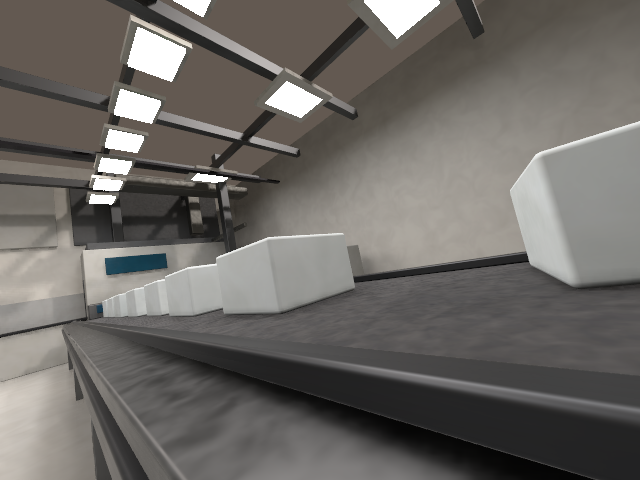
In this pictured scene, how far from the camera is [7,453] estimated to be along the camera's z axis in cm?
220.2

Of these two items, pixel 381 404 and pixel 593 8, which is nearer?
pixel 381 404

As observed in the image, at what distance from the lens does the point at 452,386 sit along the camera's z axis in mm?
213

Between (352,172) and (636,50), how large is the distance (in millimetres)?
4594

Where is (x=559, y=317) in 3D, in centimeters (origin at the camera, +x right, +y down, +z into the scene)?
(41.9, 13.6, 44.4)

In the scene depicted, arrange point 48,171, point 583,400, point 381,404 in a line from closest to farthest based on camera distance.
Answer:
point 583,400
point 381,404
point 48,171

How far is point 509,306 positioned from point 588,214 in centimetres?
27.5

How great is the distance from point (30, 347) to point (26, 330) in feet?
1.273

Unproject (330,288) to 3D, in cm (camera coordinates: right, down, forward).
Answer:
(5.4, 25.1, 131.4)

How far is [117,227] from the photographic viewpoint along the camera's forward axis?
7.206 m

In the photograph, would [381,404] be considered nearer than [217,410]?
Yes

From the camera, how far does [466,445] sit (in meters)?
0.226

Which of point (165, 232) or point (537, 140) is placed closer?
point (537, 140)

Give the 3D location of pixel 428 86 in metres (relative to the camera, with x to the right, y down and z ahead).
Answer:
(2.162, -3.059, 5.058)

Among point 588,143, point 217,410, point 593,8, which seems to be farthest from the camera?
point 593,8

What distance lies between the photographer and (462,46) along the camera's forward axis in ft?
15.148

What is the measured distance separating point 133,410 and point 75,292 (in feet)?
29.309

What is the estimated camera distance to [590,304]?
0.478 meters

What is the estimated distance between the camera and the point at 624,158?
21.32 inches

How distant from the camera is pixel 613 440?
150 mm

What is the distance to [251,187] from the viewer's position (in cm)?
962.6

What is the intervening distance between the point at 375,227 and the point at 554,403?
19.730ft

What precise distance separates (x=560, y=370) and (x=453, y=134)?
219.14 inches
